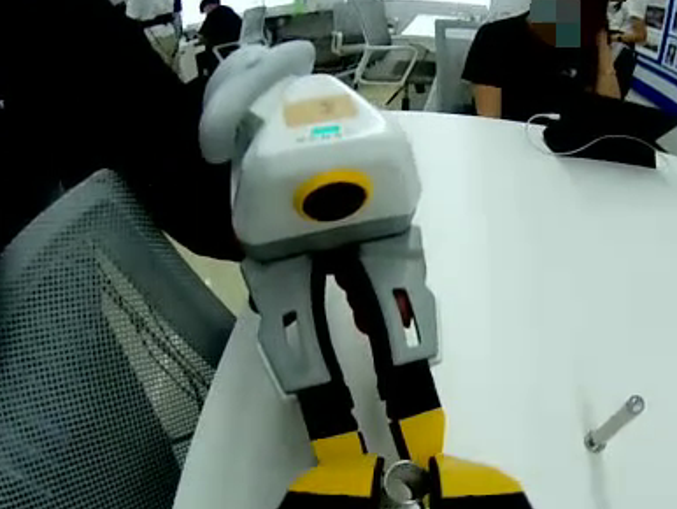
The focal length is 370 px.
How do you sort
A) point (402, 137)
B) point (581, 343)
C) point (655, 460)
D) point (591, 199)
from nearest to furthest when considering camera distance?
point (402, 137)
point (655, 460)
point (581, 343)
point (591, 199)

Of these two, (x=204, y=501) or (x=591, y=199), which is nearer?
(x=204, y=501)

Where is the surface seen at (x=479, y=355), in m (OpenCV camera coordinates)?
(0.101, 0.073, 0.246)

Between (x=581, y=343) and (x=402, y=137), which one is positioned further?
(x=581, y=343)

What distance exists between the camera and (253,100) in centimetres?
12.7

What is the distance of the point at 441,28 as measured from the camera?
3.319 feet

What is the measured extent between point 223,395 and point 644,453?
30.3 cm

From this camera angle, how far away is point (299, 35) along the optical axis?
3.931 m

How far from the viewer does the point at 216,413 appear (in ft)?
0.765

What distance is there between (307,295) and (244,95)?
0.086m

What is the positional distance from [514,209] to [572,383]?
225 millimetres

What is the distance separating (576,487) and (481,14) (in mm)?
4726

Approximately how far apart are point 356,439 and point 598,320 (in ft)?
0.795

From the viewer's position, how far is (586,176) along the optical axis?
0.443m

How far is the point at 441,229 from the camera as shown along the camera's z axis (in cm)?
36.3

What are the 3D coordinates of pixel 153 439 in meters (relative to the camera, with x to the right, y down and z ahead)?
(-0.138, 0.125, 0.216)

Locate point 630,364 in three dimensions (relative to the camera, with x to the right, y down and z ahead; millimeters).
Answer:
(227, 85, 215)

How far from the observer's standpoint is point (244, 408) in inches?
9.24

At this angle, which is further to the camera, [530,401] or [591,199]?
[591,199]

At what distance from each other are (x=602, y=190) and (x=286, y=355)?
482 mm

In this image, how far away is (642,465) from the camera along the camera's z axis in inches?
6.01

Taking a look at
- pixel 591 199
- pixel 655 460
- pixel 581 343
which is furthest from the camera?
pixel 591 199

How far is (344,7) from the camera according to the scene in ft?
11.409
